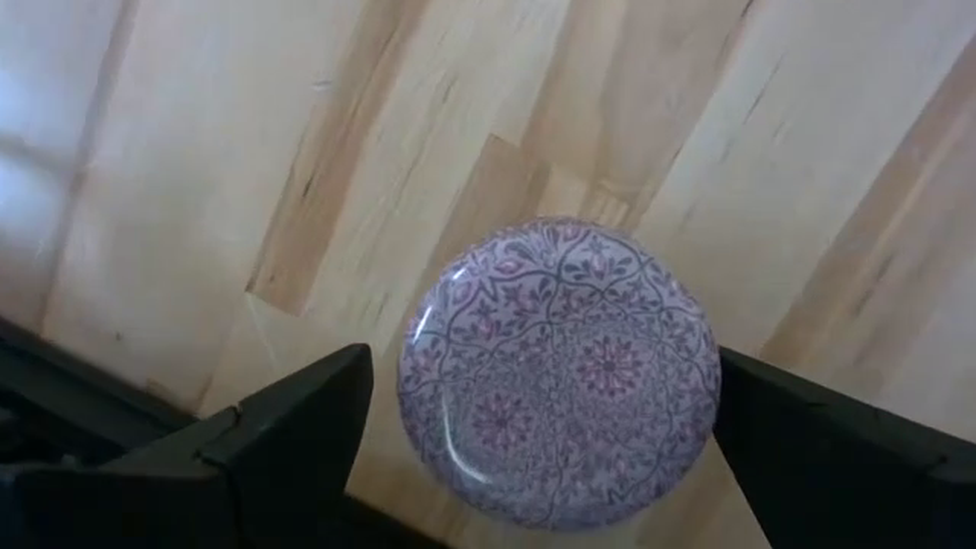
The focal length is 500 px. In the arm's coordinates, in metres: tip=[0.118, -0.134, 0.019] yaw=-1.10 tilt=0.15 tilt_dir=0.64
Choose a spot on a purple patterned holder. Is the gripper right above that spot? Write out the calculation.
Purple patterned holder: pixel (560, 371)
Spot straight below the gripper: (537, 366)
Gap right in the image ≈ 0.002 m
Gap up in the image ≈ 0.007 m
Image right, in the arm's axes = (cos(yaw), sin(yaw)) = (cos(-1.10), sin(-1.10)) = (0.454, -0.891)
Image up, in the arm's axes = (-sin(yaw), cos(yaw)) = (0.891, 0.454)
Move = gap right × image right + gap up × image up = 0.002 × (0.454, -0.891) + 0.007 × (0.891, 0.454) = (0.007, 0.001) m
New position = tip + move = (0.118, -0.134) + (0.007, 0.001) = (0.125, -0.133) m
Length of the move = √(0.007² + 0.001²) = 0.007 m
Lined up (within 0.02 m)? 0.007 < 0.02, so yes
